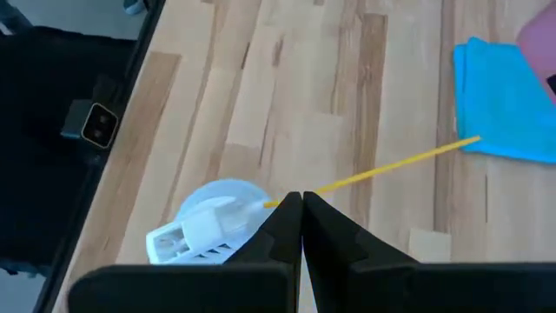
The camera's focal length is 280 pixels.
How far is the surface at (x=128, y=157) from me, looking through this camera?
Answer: Looks like 33.9 cm.
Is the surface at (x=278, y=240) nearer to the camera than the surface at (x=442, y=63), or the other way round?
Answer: The surface at (x=278, y=240).
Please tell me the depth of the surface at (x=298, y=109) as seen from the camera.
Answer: 34.7 cm.
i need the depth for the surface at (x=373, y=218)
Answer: Close to 30.8 cm.
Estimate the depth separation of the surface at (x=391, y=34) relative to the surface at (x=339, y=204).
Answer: 5.6 cm more distance.
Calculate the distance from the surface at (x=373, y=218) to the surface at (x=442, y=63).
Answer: I'd say 21.8 cm.
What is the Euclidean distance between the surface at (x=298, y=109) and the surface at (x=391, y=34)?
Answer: My estimate is 16.4 cm.
